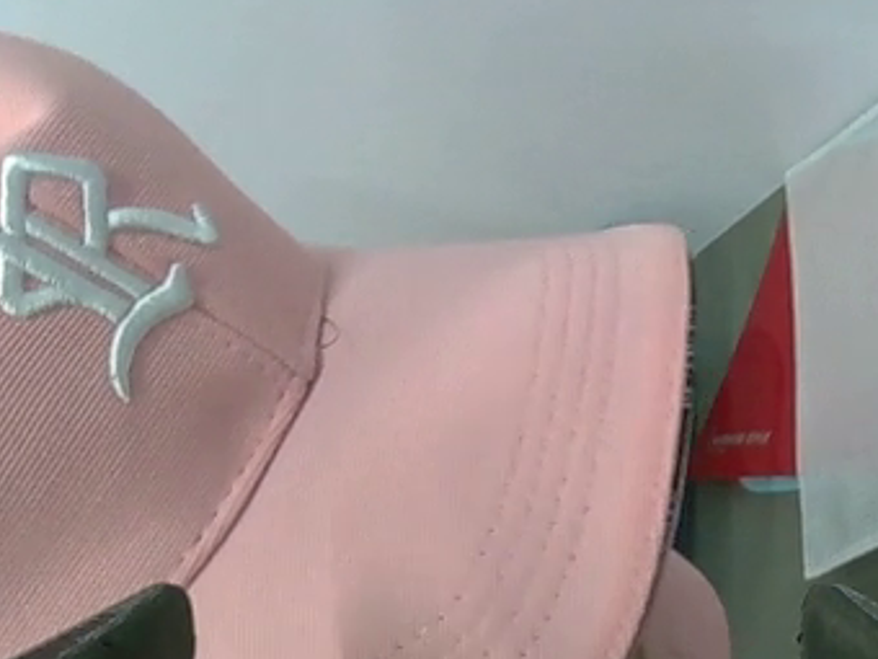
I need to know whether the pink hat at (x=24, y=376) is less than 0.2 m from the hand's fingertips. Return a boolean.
True
